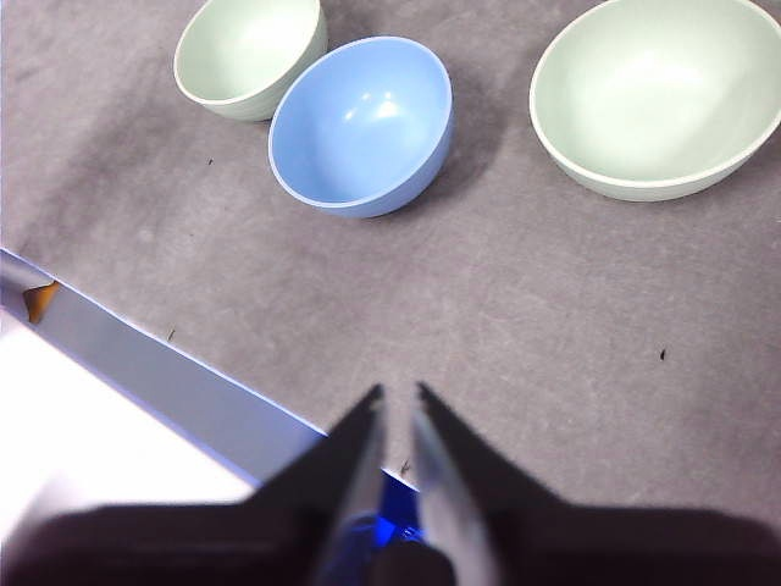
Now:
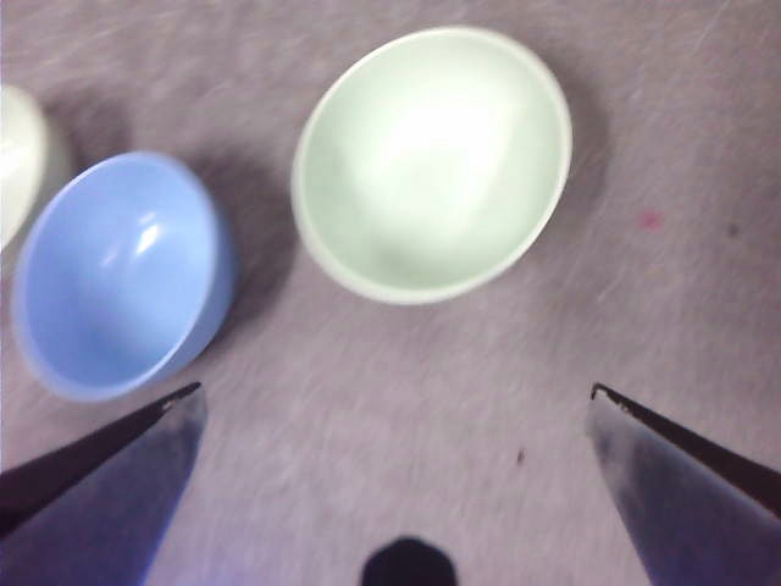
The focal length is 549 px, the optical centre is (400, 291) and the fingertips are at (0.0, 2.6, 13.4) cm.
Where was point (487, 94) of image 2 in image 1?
[712, 54]
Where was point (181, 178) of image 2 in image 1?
[434, 62]
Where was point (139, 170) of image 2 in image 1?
[399, 50]
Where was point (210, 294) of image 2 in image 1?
[428, 159]
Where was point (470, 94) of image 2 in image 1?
[695, 53]
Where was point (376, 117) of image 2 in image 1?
[605, 54]
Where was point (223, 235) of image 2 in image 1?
[454, 114]
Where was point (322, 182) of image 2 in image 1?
[550, 90]
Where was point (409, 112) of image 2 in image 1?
[633, 58]
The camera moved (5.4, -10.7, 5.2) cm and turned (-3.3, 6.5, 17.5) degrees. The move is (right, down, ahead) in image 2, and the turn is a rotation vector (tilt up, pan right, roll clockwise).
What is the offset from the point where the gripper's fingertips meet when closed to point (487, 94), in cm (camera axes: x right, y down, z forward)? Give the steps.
Same point in image 1: (712, 54)
Lens distortion: small
Without the rotation = (712, 54) rotated by (3.3, -6.5, -17.5) degrees = (556, -45)
Parallax in y = -45 - 94 = -139 px
Pixels from centre = -45 - 291 = -336 px
Depth = (focal length × move down - pixels from centre × move ahead) / parallax = (549 × (-10.7) - (-336) × 5.2) / (-139) = (-5874.3 - (-1747.2)) / (-139) = -4127.1 / (-139) = 29.7 cm
Right of the camera = (x - centre x) × depth / focal length = (487 - 400) × 29.7 / 549 = 4.7 cm
Down from the camera = (y - centre y) × depth / focal length = (94 - 291) × 29.7 / 549 = -10.7 cm
From the fingertips = (right, down, depth) - fingertips = (4.7, -10.7, 29.7) - (0.0, 2.6, 13.4) = (4.7, -13.3, 16.3) cm
If I closed now, would that point be between the fingertips? no
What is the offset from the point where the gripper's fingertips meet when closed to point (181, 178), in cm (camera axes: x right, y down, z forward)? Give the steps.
Same point in image 1: (434, 62)
Lens distortion: small
Without the rotation = (434, 62) rotated by (3.3, -6.5, -17.5) degrees = (295, 33)
Parallax in y = 33 - 178 = -145 px
Pixels from centre = 33 - 291 = -258 px
Depth = (focal length × move down - pixels from centre × move ahead) / parallax = (549 × (-10.7) - (-258) × 5.2) / (-145) = (-5874.3 - (-1341.6)) / (-145) = -4532.7 / (-145) = 31.3 cm
Right of the camera = (x - centre x) × depth / focal length = (181 - 400) × 31.3 / 549 = -12.5 cm
Down from the camera = (y - centre y) × depth / focal length = (178 - 291) × 31.3 / 549 = -6.4 cm
From the fingertips = (right, down, depth) - fingertips = (-12.5, -6.4, 31.3) - (0.0, 2.6, 13.4) = (-12.5, -9.0, 17.9) cm
If I closed now, would that point be between the fingertips? no
